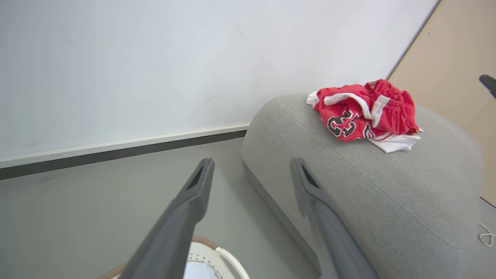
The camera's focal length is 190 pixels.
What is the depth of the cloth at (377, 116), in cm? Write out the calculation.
Real span: about 18.8 cm
Endpoints: (325, 125), (414, 111)
Apparent span = sqrt((414 - 325)^2 + (125 - 111)^2) = 90 px
Distance from the camera = focal length * real span / apparent span = 190 * 18.8 / 90 = 39.7 cm
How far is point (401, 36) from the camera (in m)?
1.133
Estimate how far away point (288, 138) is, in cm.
46.8
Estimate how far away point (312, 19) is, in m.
0.696
